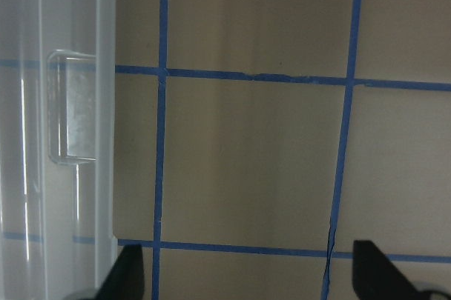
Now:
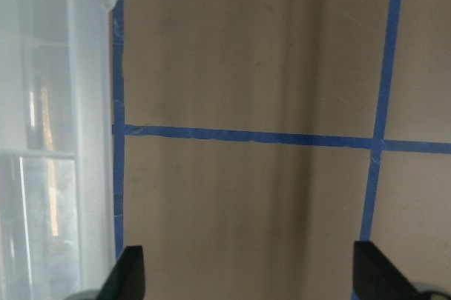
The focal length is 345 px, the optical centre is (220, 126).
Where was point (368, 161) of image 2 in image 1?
[157, 84]
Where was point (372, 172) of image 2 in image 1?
[160, 92]
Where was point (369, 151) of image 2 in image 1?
[157, 77]
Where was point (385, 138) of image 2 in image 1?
[167, 67]
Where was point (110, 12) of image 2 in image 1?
out of view
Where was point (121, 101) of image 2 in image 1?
out of view
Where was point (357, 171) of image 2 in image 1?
[150, 92]
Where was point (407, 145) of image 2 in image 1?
[184, 72]
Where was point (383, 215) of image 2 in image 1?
[173, 125]
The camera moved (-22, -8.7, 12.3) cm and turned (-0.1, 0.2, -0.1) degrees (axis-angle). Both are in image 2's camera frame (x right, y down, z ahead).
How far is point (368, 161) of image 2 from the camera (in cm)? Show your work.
In image 1: (157, 84)
Lens distortion: small
Corrected for the turn = (157, 84) rotated by (0.1, -0.2, 0.1) degrees = (156, 83)
Parallax in x = 156 - 368 = -212 px
Pixels from centre = 156 - 220 = -64 px
Depth = (focal length * move right - pixels from centre * move ahead) / parallax = (345 * (-22) - (-64) * 12.3) / (-212) = (-7590 - (-787.2)) / (-212) = -6802.8 / (-212) = 32.1 cm
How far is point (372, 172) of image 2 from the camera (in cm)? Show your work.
In image 1: (160, 92)
Lens distortion: small
Corrected for the turn = (160, 92) rotated by (0.1, -0.2, 0.1) degrees = (159, 91)
Parallax in x = 159 - 372 = -213 px
Pixels from centre = 159 - 220 = -61 px
Depth = (focal length * move right - pixels from centre * move ahead) / parallax = (345 * (-22) - (-61) * 12.3) / (-213) = (-7590 - (-750.3)) / (-213) = -6839.7 / (-213) = 32.1 cm
